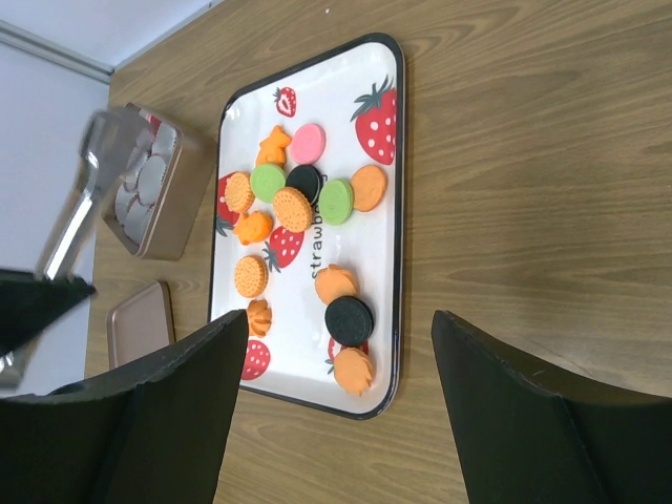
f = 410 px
### If a printer prints this photo starting from its bottom edge, which of the black cookie located at (349, 317) or the pink cookie located at (309, 141) gets printed first?
the black cookie

### Rotating the picture 90 degrees counterclockwise, which would sit farther right, the black cookie located at (349, 317) or the orange cookie located at (292, 209)?
the black cookie

